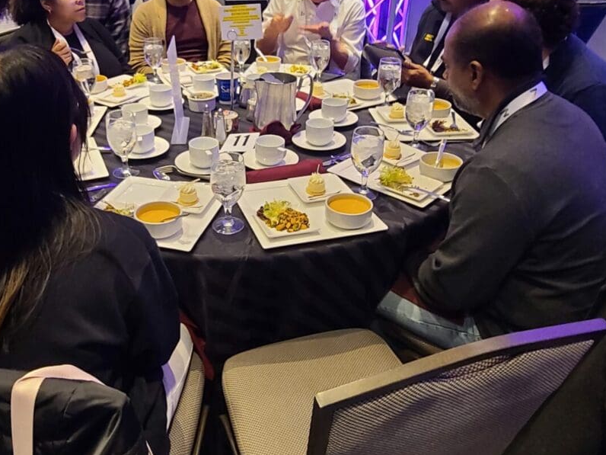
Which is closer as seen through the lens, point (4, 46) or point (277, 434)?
point (4, 46)

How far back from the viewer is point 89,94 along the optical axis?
2.36m

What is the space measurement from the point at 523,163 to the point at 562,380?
0.50 meters

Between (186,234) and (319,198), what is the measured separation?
1.41 feet

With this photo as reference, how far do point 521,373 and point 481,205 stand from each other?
1.51ft

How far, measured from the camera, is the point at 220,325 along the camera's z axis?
1586mm

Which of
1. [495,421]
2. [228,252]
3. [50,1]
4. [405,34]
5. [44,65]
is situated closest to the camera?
[44,65]

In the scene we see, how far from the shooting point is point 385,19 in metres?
5.28

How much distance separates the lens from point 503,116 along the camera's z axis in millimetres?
1612

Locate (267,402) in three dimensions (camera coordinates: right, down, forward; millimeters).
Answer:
(-100, 447, 1496)

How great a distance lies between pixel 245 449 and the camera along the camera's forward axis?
139 centimetres

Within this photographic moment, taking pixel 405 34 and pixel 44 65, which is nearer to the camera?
pixel 44 65

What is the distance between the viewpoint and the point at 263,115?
208 cm

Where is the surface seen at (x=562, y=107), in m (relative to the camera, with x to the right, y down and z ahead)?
(0.68, -0.33, 1.54)

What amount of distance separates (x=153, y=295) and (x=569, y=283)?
1068 millimetres

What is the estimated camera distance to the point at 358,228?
1587 millimetres

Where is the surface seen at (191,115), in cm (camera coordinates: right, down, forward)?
(-48, -49, 231)

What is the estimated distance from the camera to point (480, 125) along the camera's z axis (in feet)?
8.36

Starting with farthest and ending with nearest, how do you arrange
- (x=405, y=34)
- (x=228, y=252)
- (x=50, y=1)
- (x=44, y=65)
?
(x=405, y=34)
(x=50, y=1)
(x=228, y=252)
(x=44, y=65)

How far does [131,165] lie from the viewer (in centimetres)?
186

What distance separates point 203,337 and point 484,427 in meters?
0.79

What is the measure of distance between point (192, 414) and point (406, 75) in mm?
1901

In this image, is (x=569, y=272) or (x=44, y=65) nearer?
(x=44, y=65)
